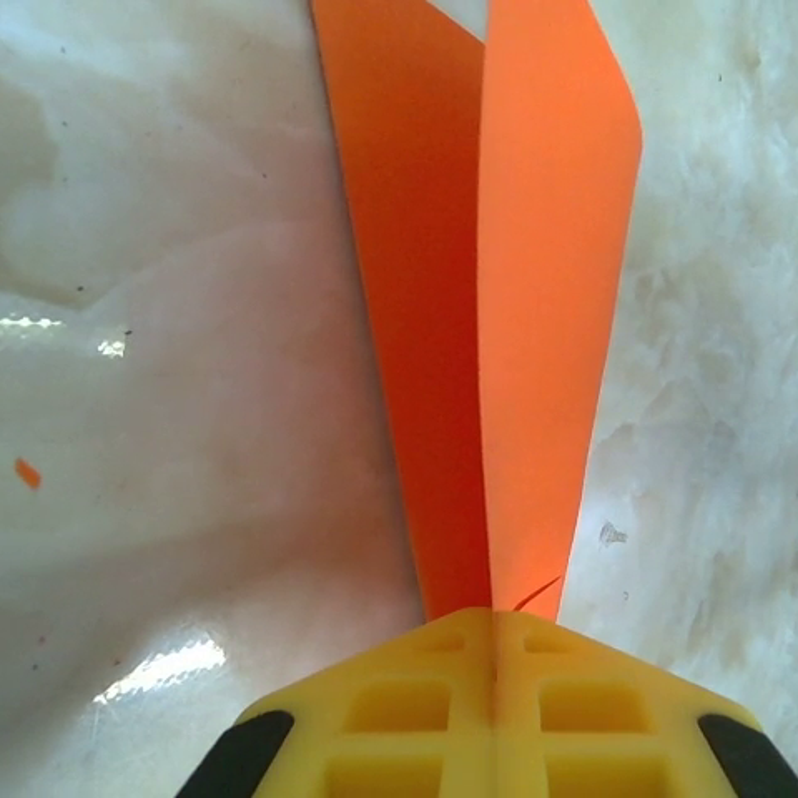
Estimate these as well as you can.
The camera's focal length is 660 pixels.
> In camera terms, does the TCP go up or down to point at the orange paper at (489, 298)?
up
> Is the gap between the fingertips and the tiny orange fleck at (24, 469) smaller than 0.04 meters? (Y/N)
N
> Would moving the gripper 0.07 meters in its pointing direction leave it still before the orange paper at (489, 298)? (Y/N)
N
